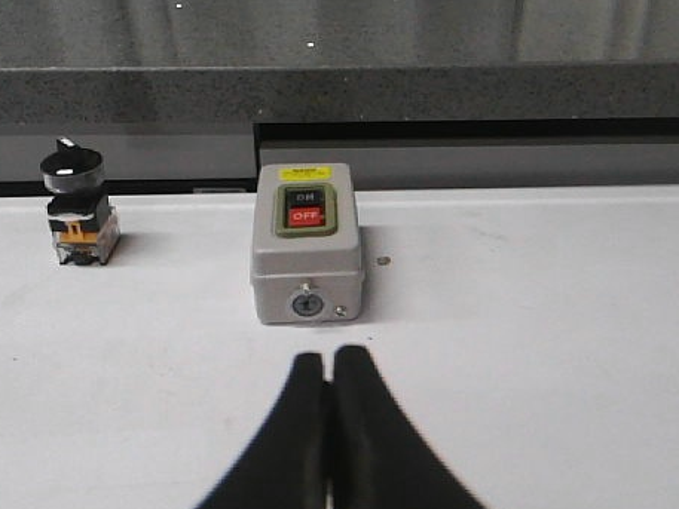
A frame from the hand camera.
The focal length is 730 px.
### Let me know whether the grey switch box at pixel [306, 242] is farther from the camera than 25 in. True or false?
false

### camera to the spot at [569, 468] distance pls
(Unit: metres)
Maybe 0.318 m.

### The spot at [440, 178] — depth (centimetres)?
The camera is 53.0 cm from the spot at [440, 178].

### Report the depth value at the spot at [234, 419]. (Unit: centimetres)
The spot at [234, 419] sits about 34.2 cm away.

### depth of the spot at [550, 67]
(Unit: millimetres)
It's roughly 466 mm from the lens.

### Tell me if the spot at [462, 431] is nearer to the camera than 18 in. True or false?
true

